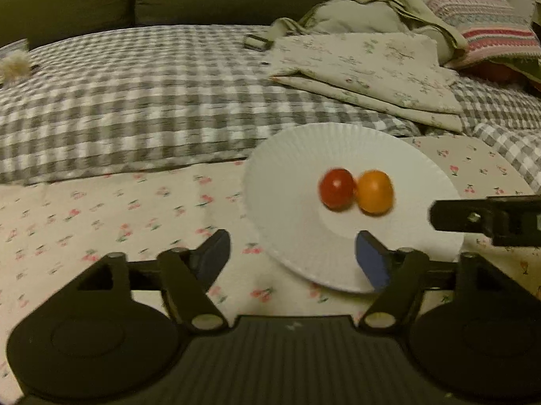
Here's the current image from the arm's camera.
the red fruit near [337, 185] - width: 34 millimeters
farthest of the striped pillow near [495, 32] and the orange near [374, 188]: the striped pillow
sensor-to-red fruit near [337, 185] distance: 272 millimeters
